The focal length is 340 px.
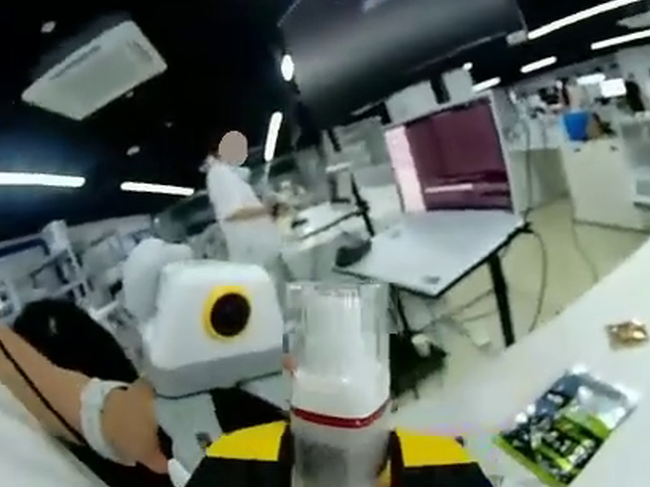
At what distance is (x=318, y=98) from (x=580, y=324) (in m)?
0.753

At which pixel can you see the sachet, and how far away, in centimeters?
(564, 425), 25.9 centimeters

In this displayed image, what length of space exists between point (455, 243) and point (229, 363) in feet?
1.676

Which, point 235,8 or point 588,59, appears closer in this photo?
point 235,8

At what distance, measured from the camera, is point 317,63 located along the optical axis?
29.43 inches

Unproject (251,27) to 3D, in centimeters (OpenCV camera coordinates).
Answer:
(-65.6, -189.4, 247.2)

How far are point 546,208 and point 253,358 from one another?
3.881 meters

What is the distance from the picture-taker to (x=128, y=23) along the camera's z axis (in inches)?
56.70

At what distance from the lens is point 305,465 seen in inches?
3.57

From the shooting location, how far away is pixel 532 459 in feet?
0.803

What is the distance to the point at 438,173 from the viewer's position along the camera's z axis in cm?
69.1

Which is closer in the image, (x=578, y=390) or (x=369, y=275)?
(x=578, y=390)

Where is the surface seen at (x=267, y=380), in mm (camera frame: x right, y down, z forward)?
(-33, 76, 177)

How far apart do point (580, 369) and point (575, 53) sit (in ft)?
16.822

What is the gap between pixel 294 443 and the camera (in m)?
0.094

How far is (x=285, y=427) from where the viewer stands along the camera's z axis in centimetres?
9.8

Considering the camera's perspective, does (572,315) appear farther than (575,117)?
No

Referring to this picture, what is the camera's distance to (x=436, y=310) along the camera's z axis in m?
1.999
